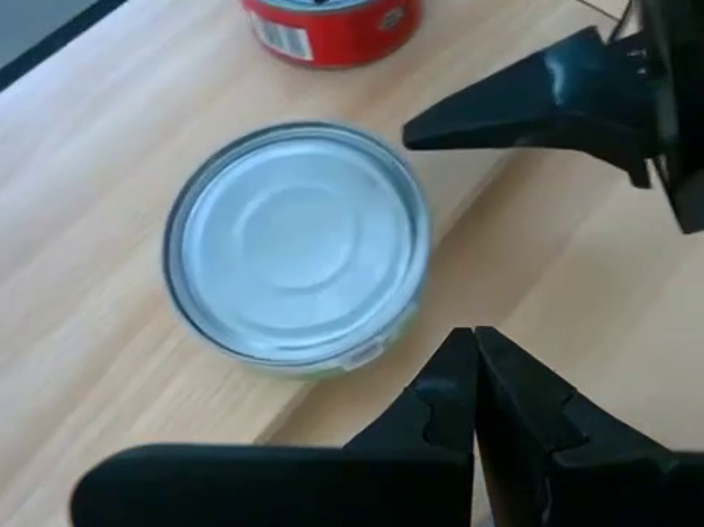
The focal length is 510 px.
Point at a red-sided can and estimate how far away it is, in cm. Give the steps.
Location: (339, 33)
Edges: (253, 26), (417, 26)
Apparent size = 417 − 253 = 164 px
Actual size ≈ 7.1 cm
Depth = focal length × actual size / apparent size = 510 × 7.1 / 164 = 22.1 cm
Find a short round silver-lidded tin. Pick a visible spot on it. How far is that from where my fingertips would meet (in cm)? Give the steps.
Where the fingertips would meet: pixel (468, 358), depth ≈ 11.0 cm
Short round silver-lidded tin: pixel (297, 240), depth ≈ 15.4 cm
Ahead = object depth − fingertip depth = 15.4 − 11.0 = 4.4 cm
Right of the fingertips ≈ -4.8 cm
Down from the fingertips ≈ -2.8 cm
Straight-line distance = √(ahead² + right² + down²) = √(4.4² + (-4.8)² + (-2.8)²) = 7.1 cm
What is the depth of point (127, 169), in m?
0.203
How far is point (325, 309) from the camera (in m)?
0.150
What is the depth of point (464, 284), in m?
0.233
